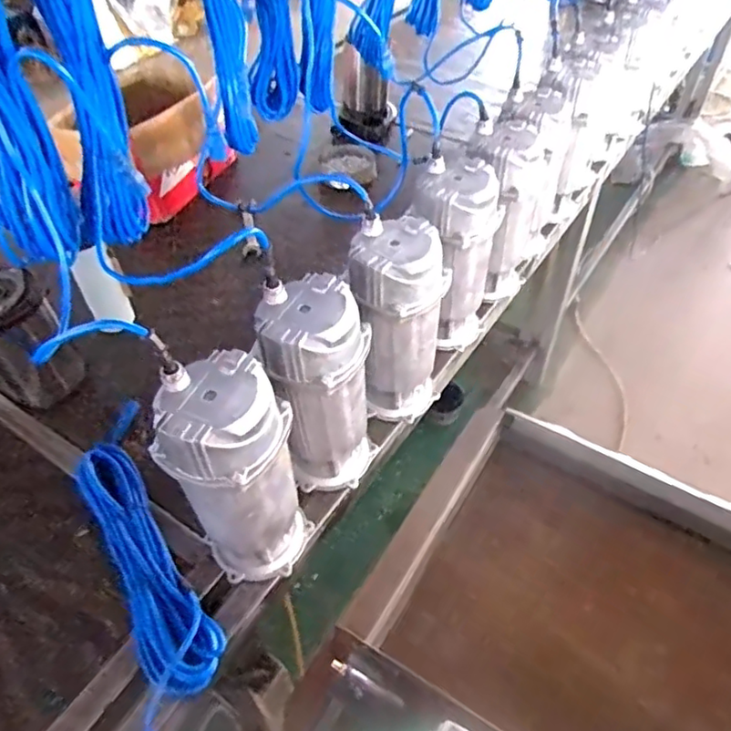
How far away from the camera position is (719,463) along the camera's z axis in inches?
69.60

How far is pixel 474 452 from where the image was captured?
36.22 inches

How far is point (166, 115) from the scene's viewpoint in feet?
4.08

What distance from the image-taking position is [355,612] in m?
0.73

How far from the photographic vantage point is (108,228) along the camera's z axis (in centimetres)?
79.5

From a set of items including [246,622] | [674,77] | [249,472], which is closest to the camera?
[249,472]

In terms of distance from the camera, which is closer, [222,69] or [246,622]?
[246,622]

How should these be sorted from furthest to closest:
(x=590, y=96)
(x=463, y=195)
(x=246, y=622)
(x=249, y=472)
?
1. (x=590, y=96)
2. (x=463, y=195)
3. (x=246, y=622)
4. (x=249, y=472)

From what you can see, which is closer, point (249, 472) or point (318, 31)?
point (249, 472)

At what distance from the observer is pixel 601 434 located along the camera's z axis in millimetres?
1872

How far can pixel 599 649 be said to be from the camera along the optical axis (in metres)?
0.89

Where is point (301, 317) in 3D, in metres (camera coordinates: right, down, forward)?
(-0.072, -0.054, 0.667)

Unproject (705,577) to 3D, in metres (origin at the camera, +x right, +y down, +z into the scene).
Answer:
(0.500, 0.312, 0.874)

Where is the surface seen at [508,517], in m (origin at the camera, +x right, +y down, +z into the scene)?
(0.236, 0.251, 0.983)

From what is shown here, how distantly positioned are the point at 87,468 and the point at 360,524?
916 millimetres

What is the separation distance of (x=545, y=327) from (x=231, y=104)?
48.07 inches

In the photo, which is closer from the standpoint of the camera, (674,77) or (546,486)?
(546,486)

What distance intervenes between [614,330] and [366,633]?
1.92 meters

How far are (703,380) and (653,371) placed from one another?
0.16 metres

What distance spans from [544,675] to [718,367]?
162.7 centimetres

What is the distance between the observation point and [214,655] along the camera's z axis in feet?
2.21

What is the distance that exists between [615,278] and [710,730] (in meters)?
1.99

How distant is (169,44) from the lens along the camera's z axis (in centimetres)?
71.1
